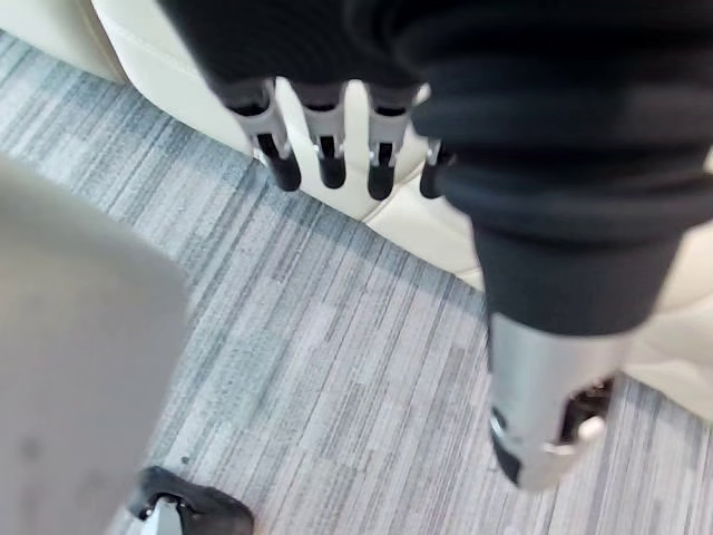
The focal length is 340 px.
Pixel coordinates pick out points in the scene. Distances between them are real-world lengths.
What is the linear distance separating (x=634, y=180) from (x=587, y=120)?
13mm

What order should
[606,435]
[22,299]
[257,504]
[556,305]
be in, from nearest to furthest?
1. [556,305]
2. [22,299]
3. [257,504]
4. [606,435]

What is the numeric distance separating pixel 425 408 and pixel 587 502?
1.488ft

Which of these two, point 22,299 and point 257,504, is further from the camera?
point 257,504

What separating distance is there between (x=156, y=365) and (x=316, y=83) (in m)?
0.148

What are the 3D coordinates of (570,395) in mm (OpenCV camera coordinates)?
(46, 26, 75)

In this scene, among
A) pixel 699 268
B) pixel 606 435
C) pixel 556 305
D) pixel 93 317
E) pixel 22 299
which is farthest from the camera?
pixel 606 435

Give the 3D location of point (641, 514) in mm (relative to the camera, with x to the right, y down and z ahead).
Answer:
(635, 543, 759)

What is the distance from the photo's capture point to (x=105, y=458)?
5.69 inches

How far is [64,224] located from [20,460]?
0.083 meters

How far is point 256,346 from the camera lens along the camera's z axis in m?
0.526

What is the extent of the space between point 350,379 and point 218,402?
0.669ft

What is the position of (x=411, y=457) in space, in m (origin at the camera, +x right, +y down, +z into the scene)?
(0.082, 0.313, 0.586)

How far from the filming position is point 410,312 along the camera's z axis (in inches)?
24.55

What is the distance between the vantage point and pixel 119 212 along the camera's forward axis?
1.635 ft

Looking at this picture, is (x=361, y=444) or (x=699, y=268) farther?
(x=361, y=444)

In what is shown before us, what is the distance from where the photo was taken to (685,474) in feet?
2.696

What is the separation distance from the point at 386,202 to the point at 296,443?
0.391 m

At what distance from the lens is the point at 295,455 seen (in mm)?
523

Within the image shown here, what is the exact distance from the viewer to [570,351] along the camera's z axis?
6.9cm

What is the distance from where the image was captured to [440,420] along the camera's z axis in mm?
615

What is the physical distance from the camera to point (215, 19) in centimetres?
7.0

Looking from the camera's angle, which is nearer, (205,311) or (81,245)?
(81,245)
